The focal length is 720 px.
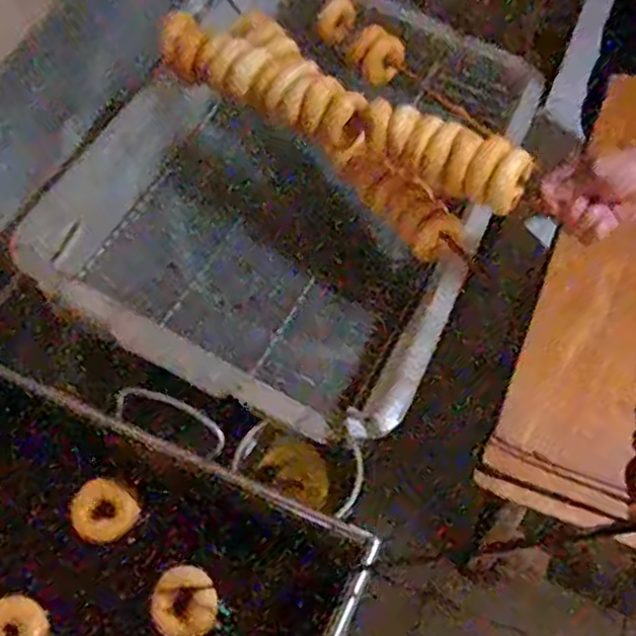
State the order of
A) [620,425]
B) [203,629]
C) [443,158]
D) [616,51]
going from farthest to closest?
[616,51] → [620,425] → [443,158] → [203,629]

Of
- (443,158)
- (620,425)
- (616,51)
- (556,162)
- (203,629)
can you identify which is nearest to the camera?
(203,629)

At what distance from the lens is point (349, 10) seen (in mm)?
1034

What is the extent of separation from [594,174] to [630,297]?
25.8cm

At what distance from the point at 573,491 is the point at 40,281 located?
0.638 meters

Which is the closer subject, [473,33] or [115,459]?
[115,459]

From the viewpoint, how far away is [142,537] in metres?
0.786

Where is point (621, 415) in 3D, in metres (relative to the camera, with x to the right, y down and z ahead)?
(0.369, 0.119, 0.862)

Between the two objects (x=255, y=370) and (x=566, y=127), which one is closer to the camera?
(x=255, y=370)

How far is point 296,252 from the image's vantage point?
37.42 inches

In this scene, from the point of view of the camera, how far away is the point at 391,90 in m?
1.052

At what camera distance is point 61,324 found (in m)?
0.803

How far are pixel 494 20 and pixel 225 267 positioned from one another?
0.522m

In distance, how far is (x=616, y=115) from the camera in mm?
1039

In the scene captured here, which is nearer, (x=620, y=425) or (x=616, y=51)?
(x=620, y=425)

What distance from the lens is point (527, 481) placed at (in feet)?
2.679

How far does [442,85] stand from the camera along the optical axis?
3.533 ft

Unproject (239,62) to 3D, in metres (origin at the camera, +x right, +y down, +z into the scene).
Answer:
(-0.093, -0.306, 0.888)

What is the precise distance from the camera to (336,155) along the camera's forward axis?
89.4 centimetres

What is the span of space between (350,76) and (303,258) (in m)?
0.314

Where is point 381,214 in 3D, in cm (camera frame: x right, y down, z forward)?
(7.8, -12.8, 89.7)

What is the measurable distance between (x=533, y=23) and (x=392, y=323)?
479 mm
